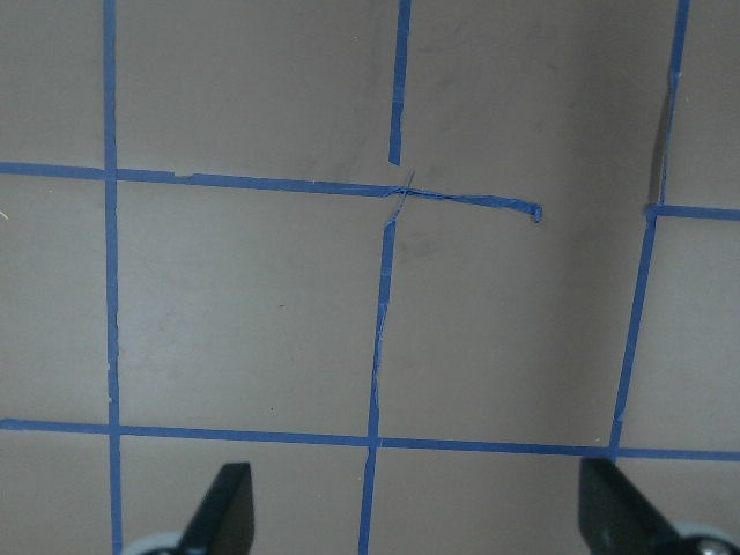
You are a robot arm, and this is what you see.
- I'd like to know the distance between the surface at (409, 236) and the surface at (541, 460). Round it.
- Roughly 26 cm.
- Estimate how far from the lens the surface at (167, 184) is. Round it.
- Roughly 47 cm.
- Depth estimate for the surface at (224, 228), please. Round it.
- Roughly 48 cm.
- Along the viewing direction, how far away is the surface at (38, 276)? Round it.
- Roughly 48 cm.
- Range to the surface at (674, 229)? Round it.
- Roughly 49 cm.
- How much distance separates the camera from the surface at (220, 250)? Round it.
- Roughly 48 cm.
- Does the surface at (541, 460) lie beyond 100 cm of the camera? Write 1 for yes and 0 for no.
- 0
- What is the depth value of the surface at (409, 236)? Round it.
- Roughly 48 cm.
